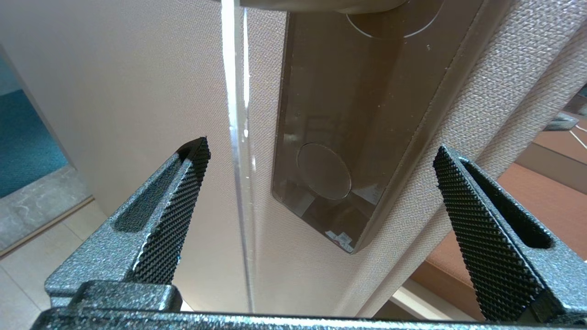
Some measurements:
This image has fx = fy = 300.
Distance from camera: which is greater, the surface at (76, 134) or the surface at (484, 156)? -> surface at (76, 134)
Distance from camera: which is greater, the surface at (304, 250) or the surface at (405, 261)? -> surface at (304, 250)
Distance from camera: which is greater, the surface at (387, 51) or the surface at (29, 75)? -> surface at (29, 75)
Estimate depth: the surface at (23, 45). Give it in cm. Roughly is fine. Digits only. -> 54
The surface at (29, 75) and the surface at (304, 250): distance in cm? Roughly is fine. Digits only. -> 79
